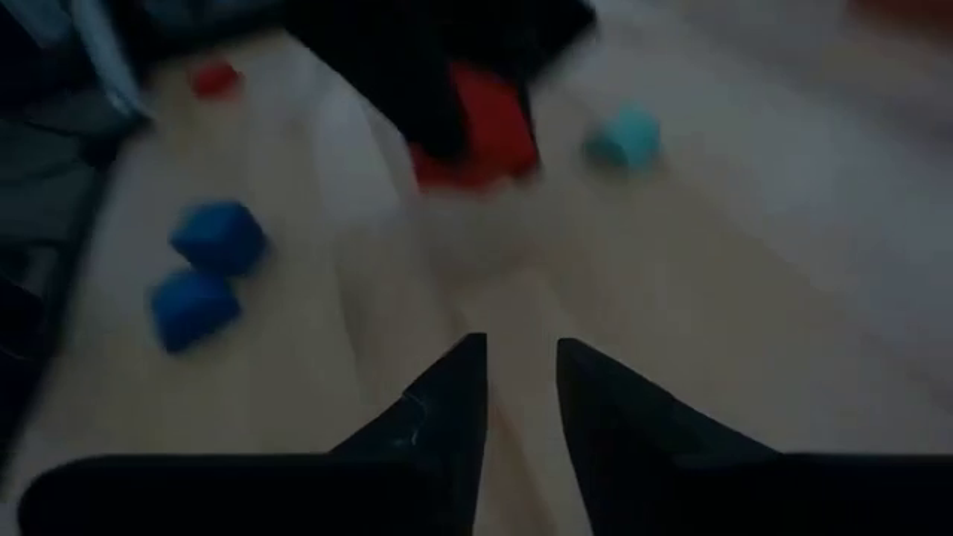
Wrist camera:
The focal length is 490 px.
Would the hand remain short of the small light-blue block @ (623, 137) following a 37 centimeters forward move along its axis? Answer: no
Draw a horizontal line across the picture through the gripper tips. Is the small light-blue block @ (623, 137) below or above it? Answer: above
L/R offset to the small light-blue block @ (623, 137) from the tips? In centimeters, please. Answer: 6.6 centimeters right
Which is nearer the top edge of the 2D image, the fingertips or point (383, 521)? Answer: the fingertips
